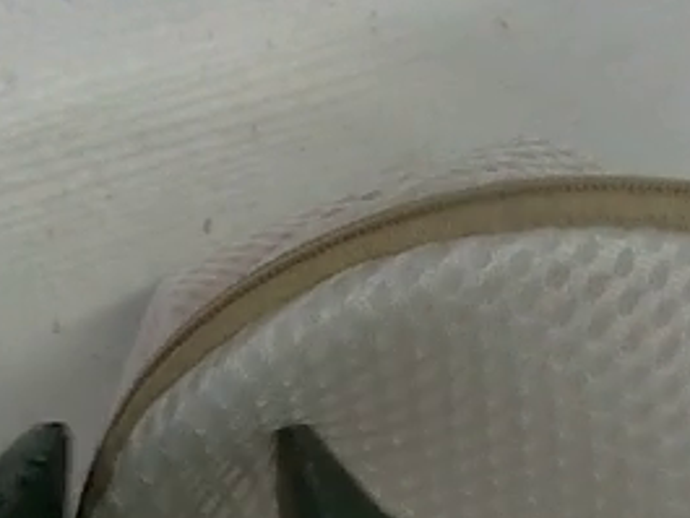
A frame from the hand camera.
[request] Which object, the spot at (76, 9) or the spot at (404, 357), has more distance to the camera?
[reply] That would be the spot at (76, 9).
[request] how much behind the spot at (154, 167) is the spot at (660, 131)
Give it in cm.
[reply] Around 5.7 centimeters, I think.
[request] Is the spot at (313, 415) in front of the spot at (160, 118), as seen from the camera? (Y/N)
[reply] Y.
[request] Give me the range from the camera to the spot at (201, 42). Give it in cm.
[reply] 25.3 centimeters or so.
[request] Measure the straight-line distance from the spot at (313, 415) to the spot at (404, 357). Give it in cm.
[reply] Just about 1.5 centimeters.
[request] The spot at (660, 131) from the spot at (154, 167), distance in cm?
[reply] Approximately 14.9 centimeters.
